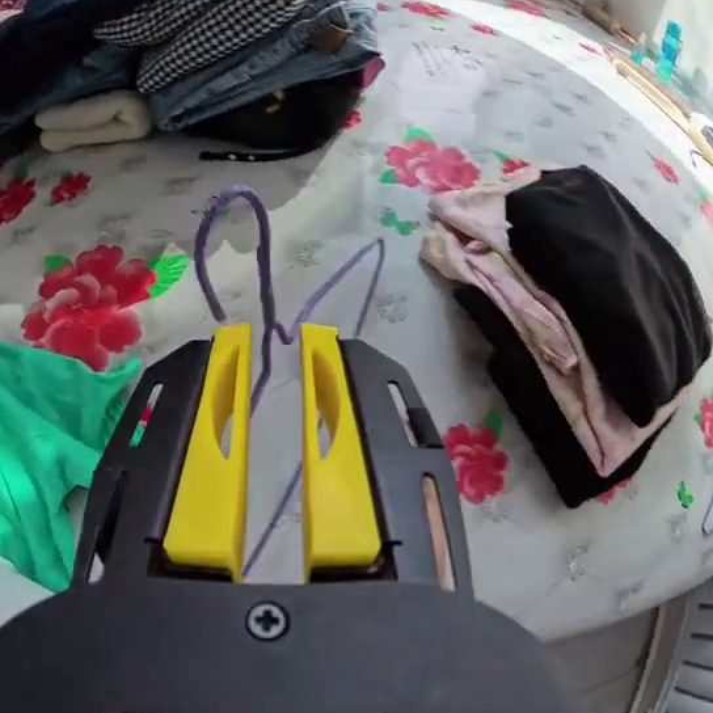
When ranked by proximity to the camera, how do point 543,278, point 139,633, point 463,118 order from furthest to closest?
point 463,118
point 543,278
point 139,633

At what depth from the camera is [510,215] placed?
34.5 centimetres

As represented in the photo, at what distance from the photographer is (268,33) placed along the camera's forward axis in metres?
0.317

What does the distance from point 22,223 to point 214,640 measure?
66.2 centimetres

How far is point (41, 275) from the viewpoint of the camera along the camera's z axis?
14.23 inches

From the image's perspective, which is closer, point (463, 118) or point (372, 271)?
point (372, 271)

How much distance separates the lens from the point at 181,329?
1.176ft

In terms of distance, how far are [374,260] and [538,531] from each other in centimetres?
34.1

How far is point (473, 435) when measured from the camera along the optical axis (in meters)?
0.364

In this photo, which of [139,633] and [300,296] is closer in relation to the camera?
[139,633]

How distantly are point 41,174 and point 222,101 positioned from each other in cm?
38.2

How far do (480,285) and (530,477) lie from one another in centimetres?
19.8

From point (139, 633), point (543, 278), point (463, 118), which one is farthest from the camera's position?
point (463, 118)

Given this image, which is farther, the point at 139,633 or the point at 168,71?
the point at 168,71

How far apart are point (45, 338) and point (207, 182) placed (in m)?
0.304

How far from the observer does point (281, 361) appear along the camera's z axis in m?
0.360

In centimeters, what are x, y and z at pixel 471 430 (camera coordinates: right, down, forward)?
(11.7, 7.3, 36.6)

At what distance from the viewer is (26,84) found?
0.993 ft

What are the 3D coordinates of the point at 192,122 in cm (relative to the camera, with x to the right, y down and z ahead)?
(-20.9, -32.4, 40.6)

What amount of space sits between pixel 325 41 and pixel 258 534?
0.523 m

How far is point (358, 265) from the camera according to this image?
0.416 m

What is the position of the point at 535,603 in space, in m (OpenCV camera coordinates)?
(0.197, 0.244, 0.314)

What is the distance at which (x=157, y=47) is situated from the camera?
0.321 meters
